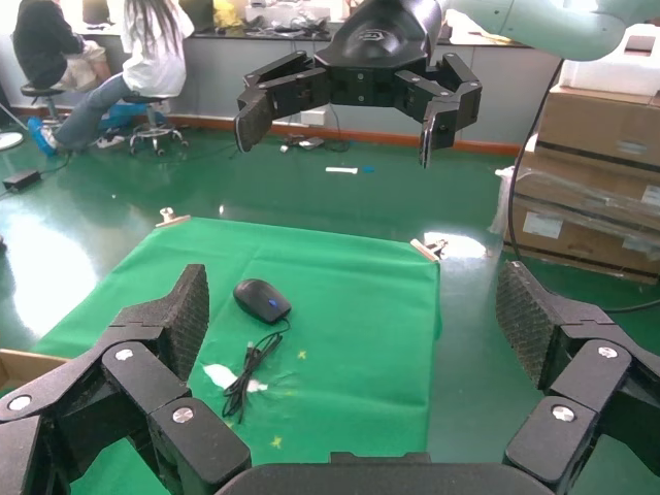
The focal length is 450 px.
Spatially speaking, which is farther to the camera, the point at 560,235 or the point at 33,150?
the point at 33,150

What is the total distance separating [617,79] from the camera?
5.198ft

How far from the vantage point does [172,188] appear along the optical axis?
260.5 centimetres

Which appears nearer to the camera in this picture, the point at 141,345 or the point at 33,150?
the point at 141,345

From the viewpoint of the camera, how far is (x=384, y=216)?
2356mm

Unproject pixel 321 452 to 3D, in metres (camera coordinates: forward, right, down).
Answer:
(0.534, -0.011, 0.246)

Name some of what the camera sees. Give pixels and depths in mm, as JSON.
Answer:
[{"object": "black mouse", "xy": [261, 299], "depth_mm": 715}]

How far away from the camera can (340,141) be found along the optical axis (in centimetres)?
316.8

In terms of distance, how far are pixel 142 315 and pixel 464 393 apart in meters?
1.469

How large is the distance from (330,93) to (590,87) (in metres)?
1.696

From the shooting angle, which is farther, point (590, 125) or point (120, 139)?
point (120, 139)

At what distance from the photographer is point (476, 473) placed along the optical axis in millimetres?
71

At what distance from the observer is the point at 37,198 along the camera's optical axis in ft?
8.121

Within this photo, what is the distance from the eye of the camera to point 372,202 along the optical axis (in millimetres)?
2464

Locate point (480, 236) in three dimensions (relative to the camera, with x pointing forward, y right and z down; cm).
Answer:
(219.6, 73.1, -5.3)

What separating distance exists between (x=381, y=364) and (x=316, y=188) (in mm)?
2041

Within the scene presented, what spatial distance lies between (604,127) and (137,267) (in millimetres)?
1594

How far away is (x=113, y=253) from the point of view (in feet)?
6.773
